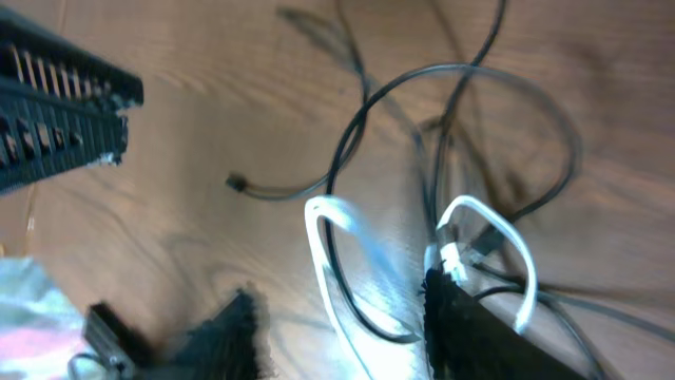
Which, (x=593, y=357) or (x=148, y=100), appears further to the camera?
(x=148, y=100)

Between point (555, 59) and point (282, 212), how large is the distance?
0.275m

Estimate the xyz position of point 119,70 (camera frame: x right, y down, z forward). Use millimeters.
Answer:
(-111, -61, 175)

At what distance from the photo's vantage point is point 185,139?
1.520ft

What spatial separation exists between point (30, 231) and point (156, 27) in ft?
1.937

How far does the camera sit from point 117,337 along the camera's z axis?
1.684 ft

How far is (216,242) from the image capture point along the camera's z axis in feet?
1.397

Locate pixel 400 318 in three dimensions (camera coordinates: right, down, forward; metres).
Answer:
(0.057, 0.113, 0.297)

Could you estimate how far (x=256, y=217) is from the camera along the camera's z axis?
0.390 meters

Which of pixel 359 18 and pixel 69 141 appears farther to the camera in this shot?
pixel 359 18

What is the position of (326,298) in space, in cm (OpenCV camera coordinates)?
(-0.8, 10.8, 33.8)

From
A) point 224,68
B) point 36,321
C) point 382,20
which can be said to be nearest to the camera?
point 382,20

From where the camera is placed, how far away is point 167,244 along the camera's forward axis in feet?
1.576

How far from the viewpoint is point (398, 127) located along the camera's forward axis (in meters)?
0.300

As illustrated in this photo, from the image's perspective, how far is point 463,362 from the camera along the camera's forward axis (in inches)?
3.01

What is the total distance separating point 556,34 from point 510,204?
0.124 m

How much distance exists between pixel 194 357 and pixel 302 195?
0.295m

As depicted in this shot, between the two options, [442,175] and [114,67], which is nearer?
[114,67]

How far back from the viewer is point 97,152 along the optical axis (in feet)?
0.459

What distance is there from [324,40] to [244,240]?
0.236m

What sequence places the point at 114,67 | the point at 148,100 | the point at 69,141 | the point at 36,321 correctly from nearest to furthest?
1. the point at 69,141
2. the point at 114,67
3. the point at 148,100
4. the point at 36,321

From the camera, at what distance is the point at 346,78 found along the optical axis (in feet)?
1.082

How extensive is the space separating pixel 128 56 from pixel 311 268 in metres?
0.470
